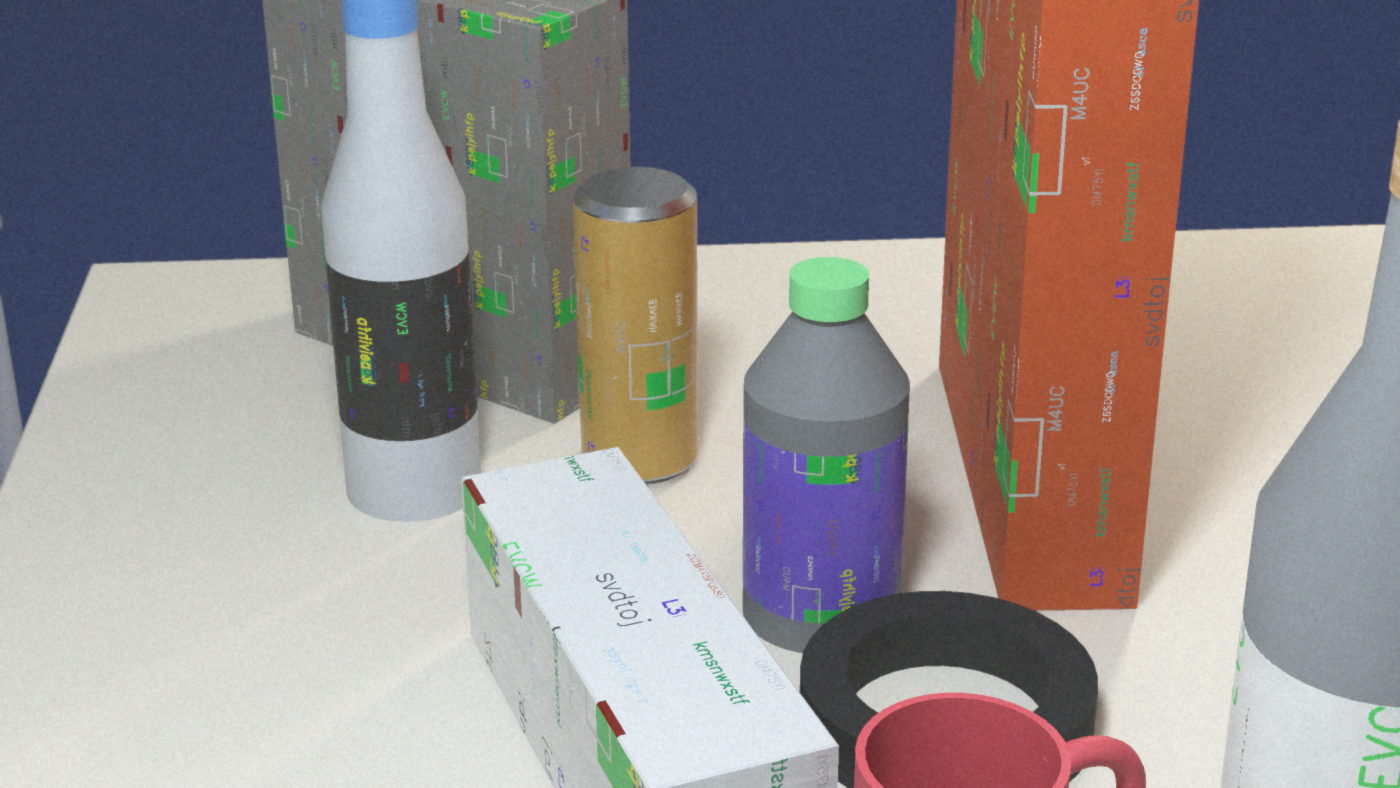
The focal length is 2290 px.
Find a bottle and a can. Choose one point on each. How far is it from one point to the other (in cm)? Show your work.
Bottle: at (822, 459), depth ≈ 86.0 cm
Can: at (638, 318), depth ≈ 97.7 cm
Offset in the image plane ≈ 9.2 cm
Depth offset = 97.7 - 86.0 = 11.7 cm
Distance = √(offset in the image plane² + depth offset²) = √(9.2² + 11.7²) = 14.9 cm
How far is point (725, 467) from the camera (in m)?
1.03
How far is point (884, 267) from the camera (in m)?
1.22
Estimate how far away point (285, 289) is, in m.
1.20
